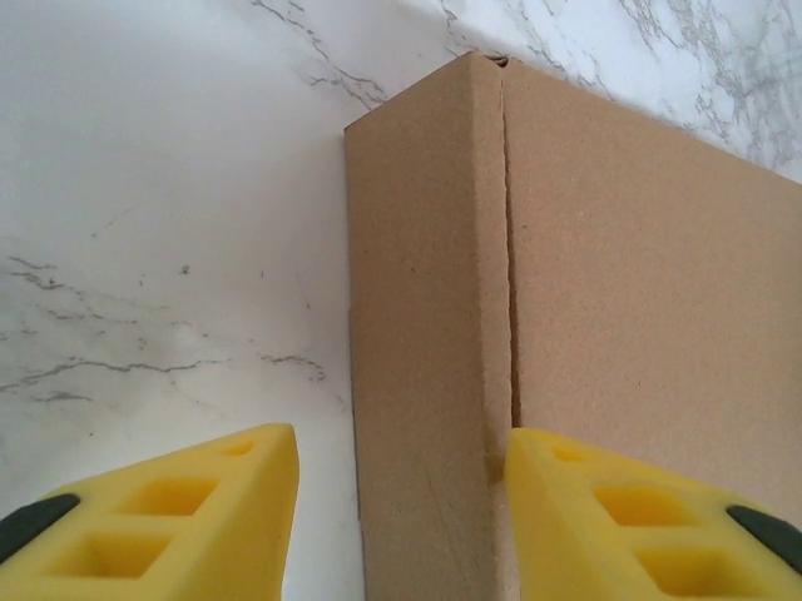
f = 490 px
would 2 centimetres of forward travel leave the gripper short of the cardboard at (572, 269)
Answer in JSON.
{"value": true}
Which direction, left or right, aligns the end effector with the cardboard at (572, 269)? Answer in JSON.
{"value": "right"}
